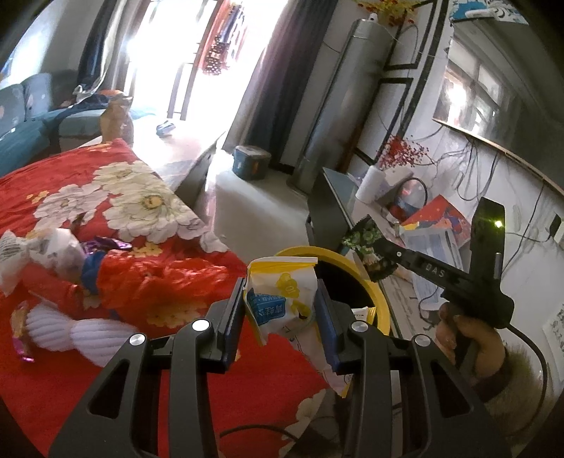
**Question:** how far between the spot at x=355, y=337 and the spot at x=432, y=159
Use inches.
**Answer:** 45 inches

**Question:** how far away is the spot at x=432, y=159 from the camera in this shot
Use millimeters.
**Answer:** 855 millimeters

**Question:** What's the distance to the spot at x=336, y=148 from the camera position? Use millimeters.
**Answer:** 1771 millimeters

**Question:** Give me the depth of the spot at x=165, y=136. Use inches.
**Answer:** 41 inches

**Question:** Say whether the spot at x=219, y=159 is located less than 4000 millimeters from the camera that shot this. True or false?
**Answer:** True

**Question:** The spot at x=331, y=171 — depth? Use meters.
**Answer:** 1.36 meters

